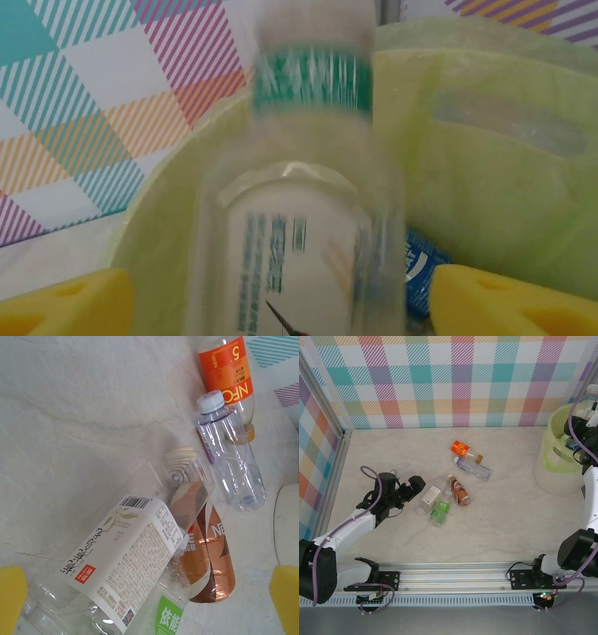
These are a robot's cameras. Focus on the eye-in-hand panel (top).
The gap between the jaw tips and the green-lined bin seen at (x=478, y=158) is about 8.4 inches.
